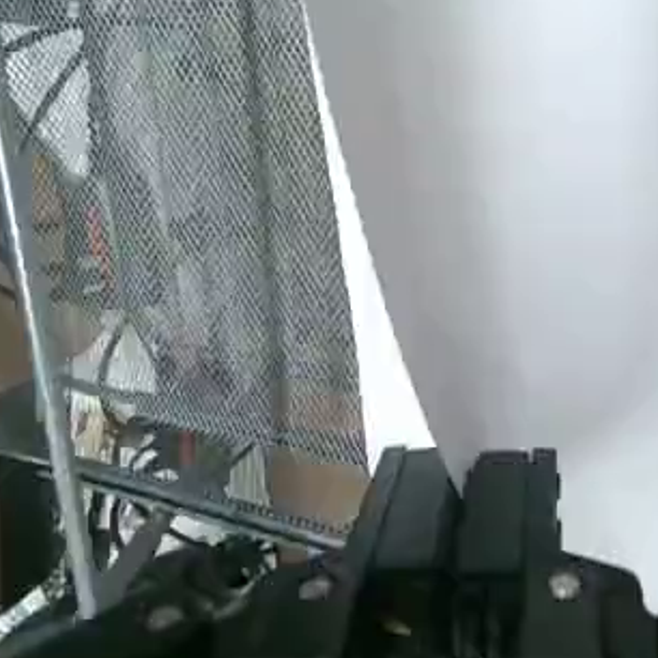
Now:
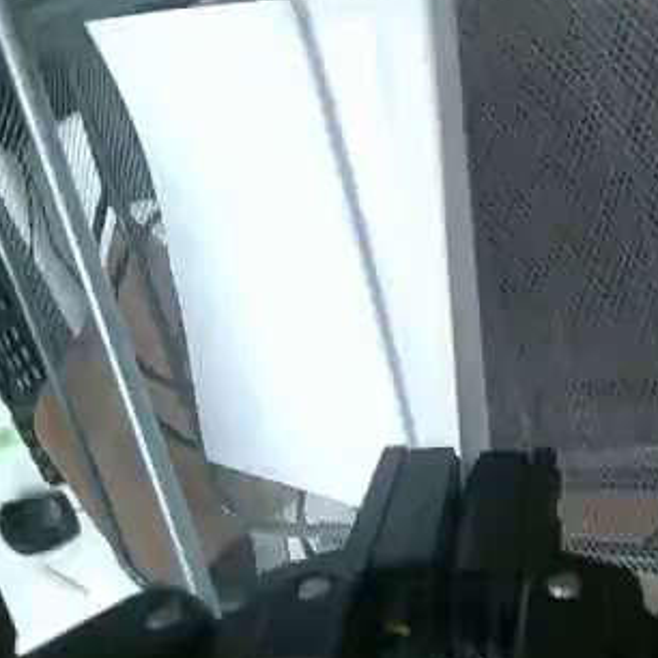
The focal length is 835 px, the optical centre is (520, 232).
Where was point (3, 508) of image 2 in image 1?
out of view
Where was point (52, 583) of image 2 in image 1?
out of view
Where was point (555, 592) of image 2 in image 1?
on the gripper
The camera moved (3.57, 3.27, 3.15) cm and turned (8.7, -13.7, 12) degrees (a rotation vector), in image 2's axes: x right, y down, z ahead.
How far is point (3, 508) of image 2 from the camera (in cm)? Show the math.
Same point in image 1: out of view, so can't triangulate
Depth ≈ 83.7 cm
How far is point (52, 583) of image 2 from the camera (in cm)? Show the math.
Same point in image 1: out of view, so can't triangulate
Depth ≈ 87.7 cm
